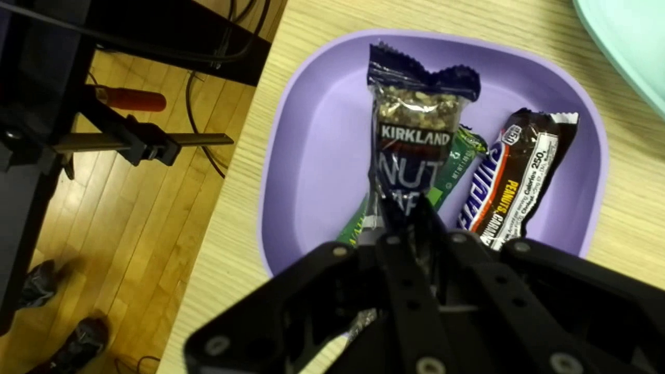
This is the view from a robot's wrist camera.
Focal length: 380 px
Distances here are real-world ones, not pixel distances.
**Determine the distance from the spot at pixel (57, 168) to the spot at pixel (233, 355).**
9.5 inches.

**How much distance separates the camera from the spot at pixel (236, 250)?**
10.9 inches.

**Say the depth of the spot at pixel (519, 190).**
8.1 inches.

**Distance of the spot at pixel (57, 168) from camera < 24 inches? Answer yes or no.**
Yes.

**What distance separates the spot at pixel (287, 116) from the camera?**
9.3 inches.

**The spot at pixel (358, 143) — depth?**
9.7 inches.

